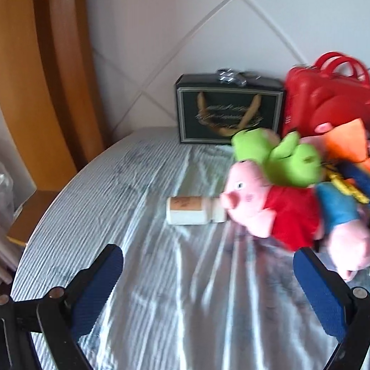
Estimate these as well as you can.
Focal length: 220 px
- deeper object, the red carry case near (331, 102) vs the white bottle near (193, 210): red carry case
- the white bottle near (193, 210) span (cm): 9.8
- the white bottle near (193, 210) aperture needed (cm): 5.0
- camera-nearest of the striped tablecloth near (193, 319) and the green plush near (281, 159): striped tablecloth
